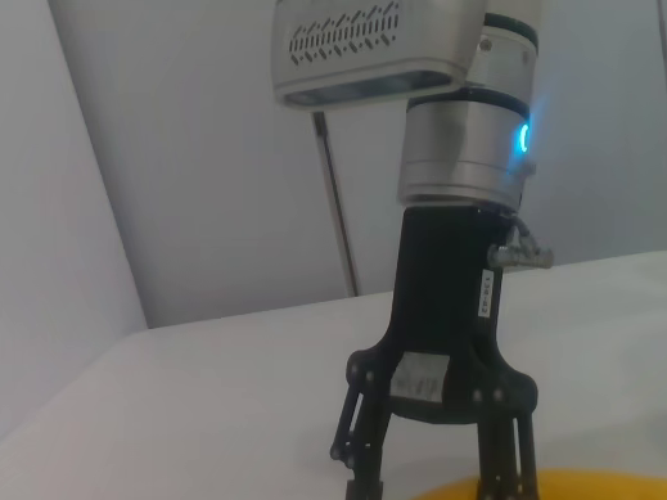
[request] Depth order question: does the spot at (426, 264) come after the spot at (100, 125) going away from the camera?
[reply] No.
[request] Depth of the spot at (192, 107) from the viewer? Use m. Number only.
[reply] 0.862
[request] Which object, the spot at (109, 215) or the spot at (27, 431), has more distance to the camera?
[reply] spot at (109, 215)
